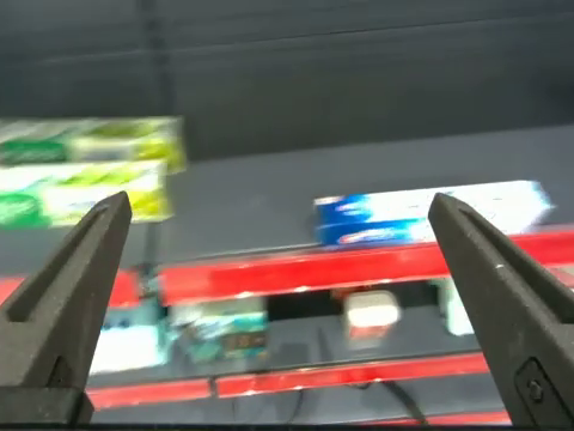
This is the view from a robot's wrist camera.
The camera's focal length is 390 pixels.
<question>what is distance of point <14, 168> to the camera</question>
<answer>~37.3 centimetres</answer>
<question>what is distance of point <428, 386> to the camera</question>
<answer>~107.2 centimetres</answer>
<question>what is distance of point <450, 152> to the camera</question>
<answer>~45.4 centimetres</answer>
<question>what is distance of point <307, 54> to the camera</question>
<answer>~55.6 centimetres</answer>
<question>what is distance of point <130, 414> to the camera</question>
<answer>~95.6 centimetres</answer>
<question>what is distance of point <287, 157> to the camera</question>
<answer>~45.5 centimetres</answer>
